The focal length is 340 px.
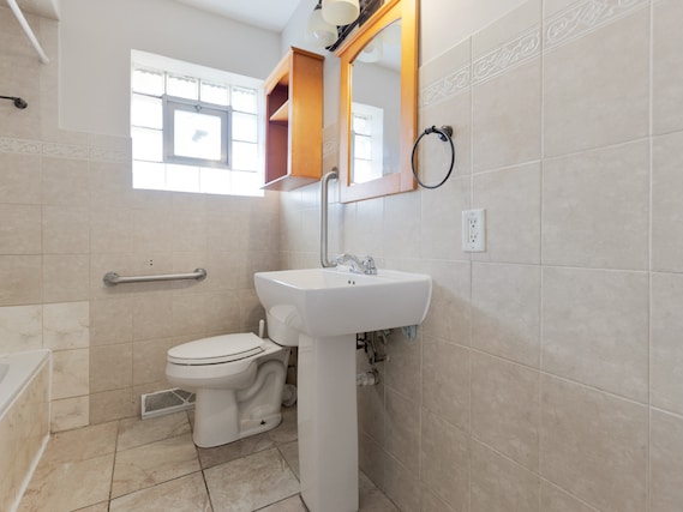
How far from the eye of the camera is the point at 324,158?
1761 mm

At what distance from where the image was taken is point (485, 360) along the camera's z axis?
971mm

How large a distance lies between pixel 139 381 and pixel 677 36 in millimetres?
2396

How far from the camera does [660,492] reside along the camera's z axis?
66 centimetres

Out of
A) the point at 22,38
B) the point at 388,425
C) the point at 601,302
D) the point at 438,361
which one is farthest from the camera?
the point at 22,38

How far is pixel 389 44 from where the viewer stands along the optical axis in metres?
1.30

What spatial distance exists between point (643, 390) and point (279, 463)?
137 cm

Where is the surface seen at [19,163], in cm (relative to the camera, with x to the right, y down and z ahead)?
(-156, -45, 159)

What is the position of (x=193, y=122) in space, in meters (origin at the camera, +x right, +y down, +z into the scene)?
(-0.95, -0.86, 2.17)

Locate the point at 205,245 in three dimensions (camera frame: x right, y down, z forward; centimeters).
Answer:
(-83, -7, 205)

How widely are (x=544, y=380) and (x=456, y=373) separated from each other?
264 mm

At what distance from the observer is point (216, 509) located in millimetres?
1241

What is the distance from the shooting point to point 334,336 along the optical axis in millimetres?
1079

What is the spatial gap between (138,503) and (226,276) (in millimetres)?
1174

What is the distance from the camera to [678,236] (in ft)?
2.08

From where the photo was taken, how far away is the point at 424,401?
1.17m

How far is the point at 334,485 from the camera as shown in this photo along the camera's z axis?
1192 mm

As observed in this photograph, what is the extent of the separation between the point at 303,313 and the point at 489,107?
2.49 ft

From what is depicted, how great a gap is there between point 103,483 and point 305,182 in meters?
1.63

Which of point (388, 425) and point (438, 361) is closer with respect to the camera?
point (438, 361)

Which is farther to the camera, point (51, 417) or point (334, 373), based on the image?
point (51, 417)

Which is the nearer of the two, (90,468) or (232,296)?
(90,468)

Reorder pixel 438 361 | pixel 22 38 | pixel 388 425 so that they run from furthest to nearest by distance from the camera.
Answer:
pixel 22 38, pixel 388 425, pixel 438 361
